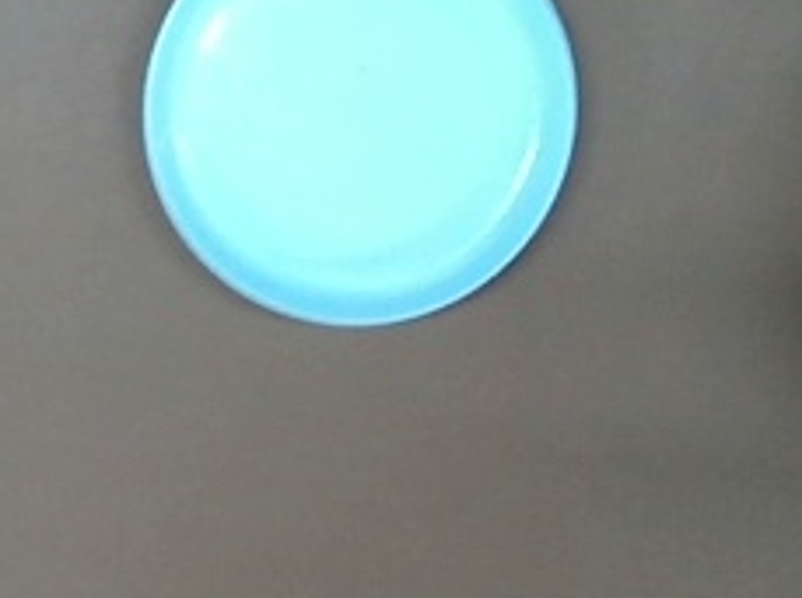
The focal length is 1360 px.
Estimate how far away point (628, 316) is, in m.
0.61
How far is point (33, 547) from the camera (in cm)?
65.2
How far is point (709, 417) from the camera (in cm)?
62.0
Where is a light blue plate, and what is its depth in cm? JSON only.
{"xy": [365, 89], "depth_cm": 59.9}
